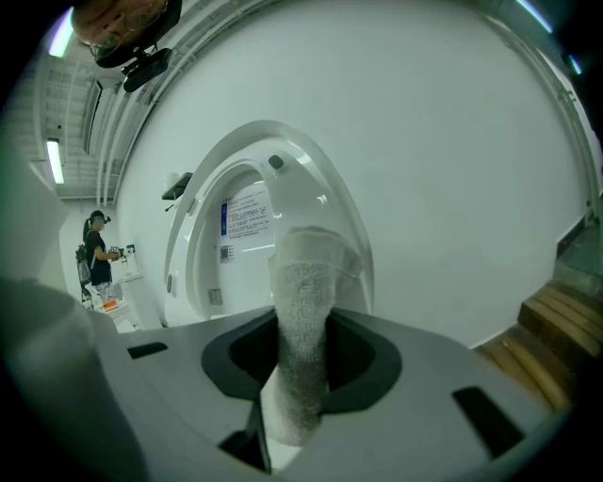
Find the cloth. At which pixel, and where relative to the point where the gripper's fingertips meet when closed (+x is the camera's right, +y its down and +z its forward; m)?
(303, 302), offset (0.008, -0.012, -0.022)

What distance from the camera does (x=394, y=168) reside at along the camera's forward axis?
328 millimetres

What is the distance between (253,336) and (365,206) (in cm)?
38.4

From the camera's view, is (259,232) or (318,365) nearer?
(318,365)

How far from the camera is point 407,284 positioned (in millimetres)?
333

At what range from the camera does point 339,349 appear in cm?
7.2

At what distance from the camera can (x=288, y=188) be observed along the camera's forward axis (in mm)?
196

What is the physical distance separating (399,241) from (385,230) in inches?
1.91

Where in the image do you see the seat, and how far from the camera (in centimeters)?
(325, 188), 18.0 centimeters

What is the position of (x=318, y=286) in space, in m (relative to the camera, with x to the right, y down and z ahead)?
(0.011, 0.031, 0.087)

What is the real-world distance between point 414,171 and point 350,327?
1.434 ft

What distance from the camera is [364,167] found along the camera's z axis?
13.93 inches

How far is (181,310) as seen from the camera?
0.648ft

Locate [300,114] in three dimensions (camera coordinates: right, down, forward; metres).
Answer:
(-0.006, -0.410, 0.387)

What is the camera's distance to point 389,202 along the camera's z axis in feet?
1.13

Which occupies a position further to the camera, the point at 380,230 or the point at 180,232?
the point at 380,230

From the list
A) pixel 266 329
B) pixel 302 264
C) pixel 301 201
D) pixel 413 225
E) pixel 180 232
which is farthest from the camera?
pixel 413 225

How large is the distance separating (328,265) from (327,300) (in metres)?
0.02

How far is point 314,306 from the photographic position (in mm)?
83
